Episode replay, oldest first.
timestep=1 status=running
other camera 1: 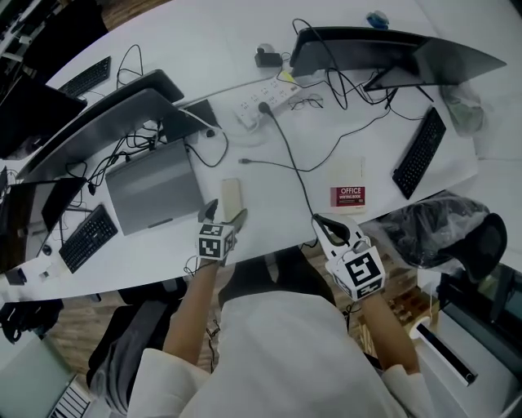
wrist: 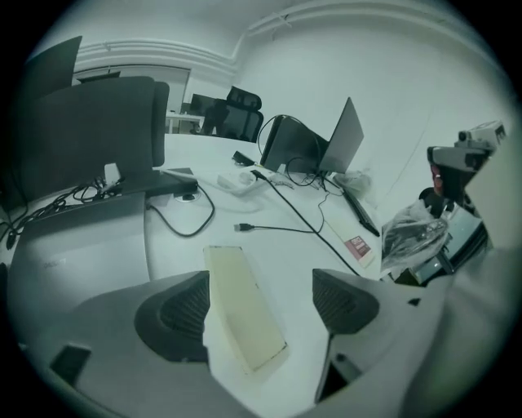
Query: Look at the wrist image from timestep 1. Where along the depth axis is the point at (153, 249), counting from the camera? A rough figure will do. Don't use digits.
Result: Six inches
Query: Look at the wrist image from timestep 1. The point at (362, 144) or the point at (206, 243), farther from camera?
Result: The point at (362, 144)
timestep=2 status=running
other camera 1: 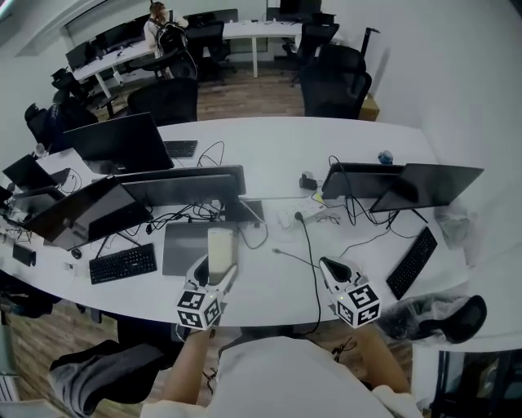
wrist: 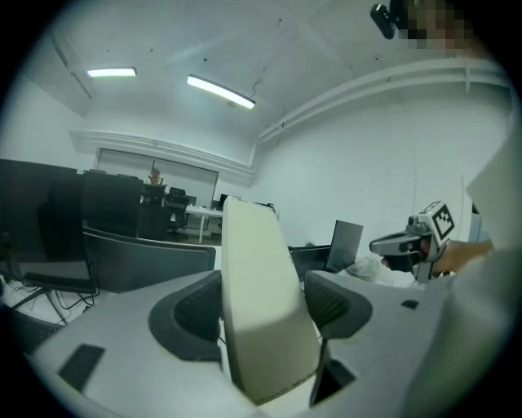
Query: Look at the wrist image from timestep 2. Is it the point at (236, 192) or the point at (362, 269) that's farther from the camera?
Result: The point at (236, 192)
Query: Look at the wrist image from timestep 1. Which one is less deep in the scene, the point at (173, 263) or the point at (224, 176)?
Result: The point at (173, 263)
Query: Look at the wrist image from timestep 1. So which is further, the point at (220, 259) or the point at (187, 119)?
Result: The point at (187, 119)
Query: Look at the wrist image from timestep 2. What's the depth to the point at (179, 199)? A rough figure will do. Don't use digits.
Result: Eighty-eight inches
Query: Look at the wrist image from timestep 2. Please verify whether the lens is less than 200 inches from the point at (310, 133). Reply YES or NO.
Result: YES
